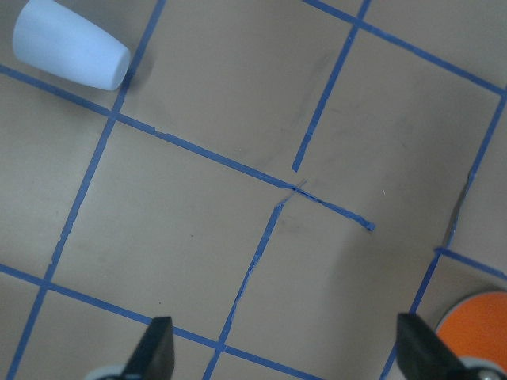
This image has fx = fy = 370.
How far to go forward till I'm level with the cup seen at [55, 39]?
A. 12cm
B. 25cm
B. 25cm

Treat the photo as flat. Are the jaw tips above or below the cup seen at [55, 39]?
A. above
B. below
B. below

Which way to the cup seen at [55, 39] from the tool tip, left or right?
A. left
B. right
A. left

